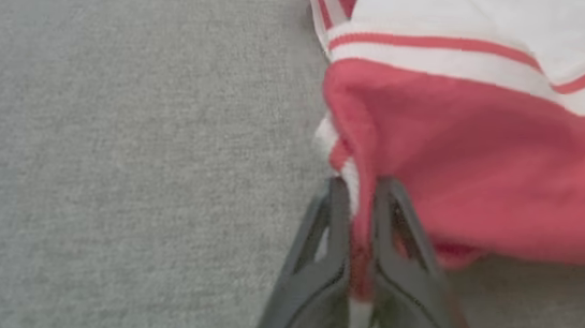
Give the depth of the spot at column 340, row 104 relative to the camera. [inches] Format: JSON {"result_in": 4.3}
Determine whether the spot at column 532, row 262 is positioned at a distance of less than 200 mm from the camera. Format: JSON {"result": true}
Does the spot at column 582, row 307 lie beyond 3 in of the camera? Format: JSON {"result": true}
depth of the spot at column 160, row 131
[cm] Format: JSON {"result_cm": 15.8}
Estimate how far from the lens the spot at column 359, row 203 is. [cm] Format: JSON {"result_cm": 9.8}
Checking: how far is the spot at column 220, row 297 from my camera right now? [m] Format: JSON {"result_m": 0.116}
